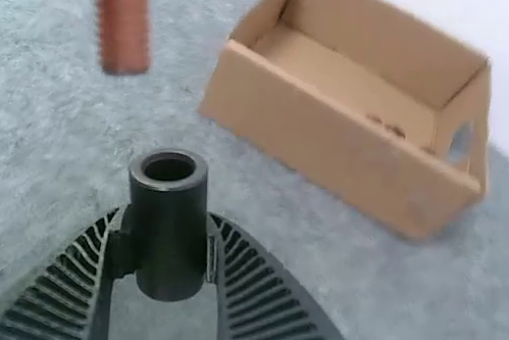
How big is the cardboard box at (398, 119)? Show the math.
True span ≈ 19.8 cm
Edge pixels: (238, 25), (487, 171)
Span in the image = √((487 - 238)² + (171 - 25)²) = 289 px
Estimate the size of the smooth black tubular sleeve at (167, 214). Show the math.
True span ≈ 4.2 cm
Edge pixels: (166, 300), (169, 149)
Span in the image = √((169 - 166)² + (300 - 149)²) = 151 px
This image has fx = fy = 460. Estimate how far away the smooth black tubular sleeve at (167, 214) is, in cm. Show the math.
Depth = focal length · true span / span in the image = 460 · 4.2 / 151 = 12.8 cm
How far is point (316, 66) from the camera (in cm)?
44.1
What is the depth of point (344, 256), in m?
0.307
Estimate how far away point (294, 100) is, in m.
0.309
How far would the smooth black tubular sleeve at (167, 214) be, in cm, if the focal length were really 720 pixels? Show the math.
Depth = focal length · true span / span in the image = 720 · 4.2 / 151 = 20.0 cm
